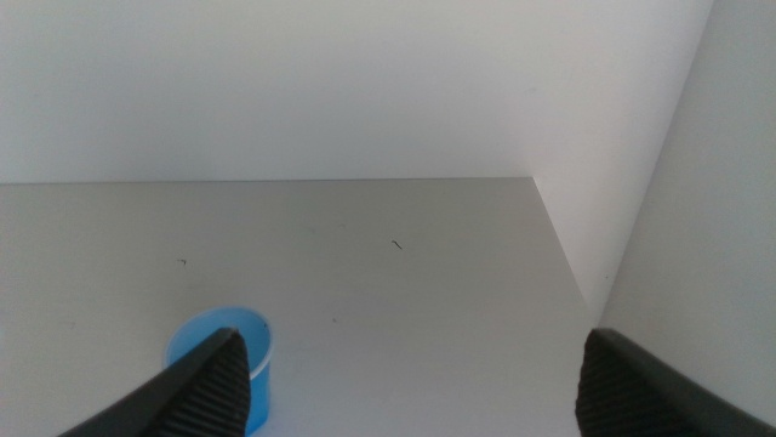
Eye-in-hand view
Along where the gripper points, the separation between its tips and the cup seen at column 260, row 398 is 21.7cm.
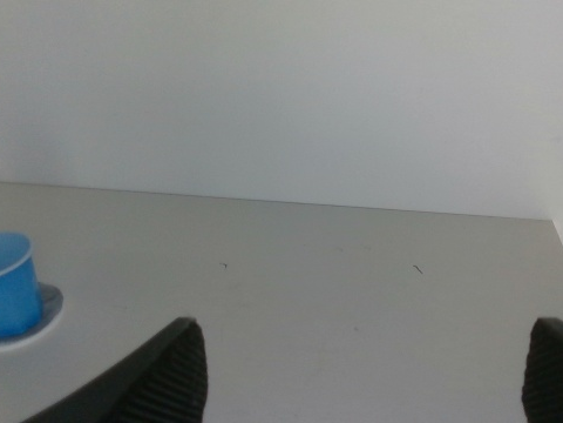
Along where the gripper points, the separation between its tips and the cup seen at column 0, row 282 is 28.5cm.
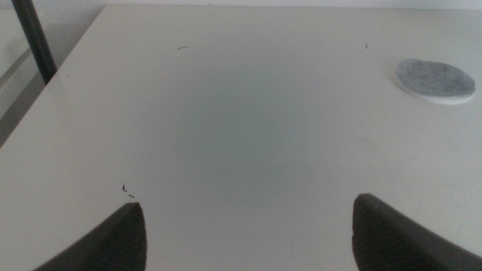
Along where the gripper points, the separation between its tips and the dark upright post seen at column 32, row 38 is 29.2cm.
